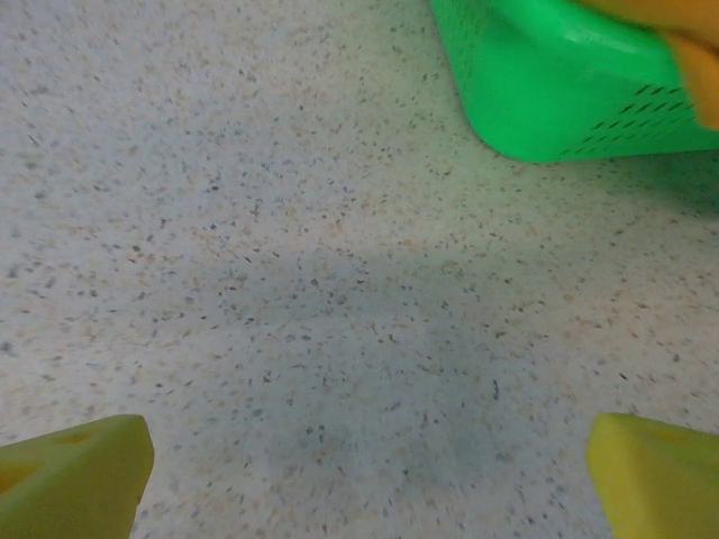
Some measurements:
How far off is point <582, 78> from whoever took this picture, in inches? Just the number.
6.1
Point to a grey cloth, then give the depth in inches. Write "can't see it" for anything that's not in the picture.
can't see it
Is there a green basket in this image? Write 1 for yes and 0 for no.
1
